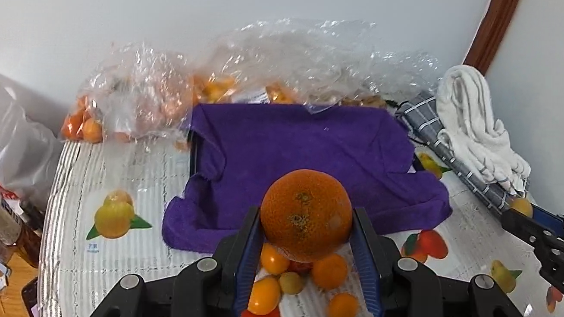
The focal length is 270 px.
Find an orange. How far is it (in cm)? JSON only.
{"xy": [306, 206], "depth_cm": 10.3}
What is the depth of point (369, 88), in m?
0.431
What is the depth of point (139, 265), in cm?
21.9
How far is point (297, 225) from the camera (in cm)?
10.1
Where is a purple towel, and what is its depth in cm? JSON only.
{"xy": [249, 146], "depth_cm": 37.1}
